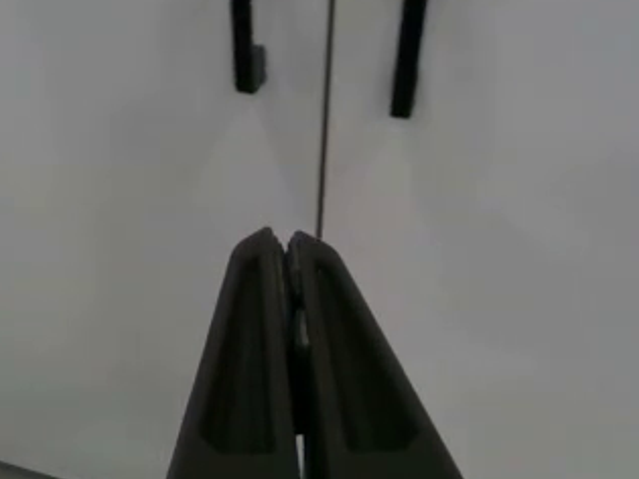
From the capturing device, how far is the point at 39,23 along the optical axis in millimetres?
375

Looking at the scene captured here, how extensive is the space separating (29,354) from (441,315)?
0.364 metres

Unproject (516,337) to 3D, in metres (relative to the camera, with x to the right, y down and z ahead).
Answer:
(0.119, 0.061, 0.419)

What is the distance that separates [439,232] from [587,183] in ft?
0.256

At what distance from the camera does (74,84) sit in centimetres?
39.4

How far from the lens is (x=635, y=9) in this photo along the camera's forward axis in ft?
0.992

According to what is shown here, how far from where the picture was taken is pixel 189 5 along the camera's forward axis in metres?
0.353

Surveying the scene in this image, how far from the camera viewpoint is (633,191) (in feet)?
1.147

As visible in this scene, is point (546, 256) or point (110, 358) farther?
point (110, 358)

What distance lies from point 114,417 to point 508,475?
342 mm

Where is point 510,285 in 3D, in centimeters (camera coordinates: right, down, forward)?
(10.9, 2.7, 39.6)

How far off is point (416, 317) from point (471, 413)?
0.093 m

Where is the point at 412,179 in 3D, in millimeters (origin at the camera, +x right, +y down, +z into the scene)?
(49, -32, 367)

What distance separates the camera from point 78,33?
14.76 inches

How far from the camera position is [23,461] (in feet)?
2.203

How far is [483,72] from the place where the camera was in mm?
327

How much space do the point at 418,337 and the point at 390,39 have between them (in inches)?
7.69

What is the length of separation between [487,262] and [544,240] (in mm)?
33

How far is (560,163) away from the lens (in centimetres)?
34.7

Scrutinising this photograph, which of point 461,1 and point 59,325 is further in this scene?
point 59,325
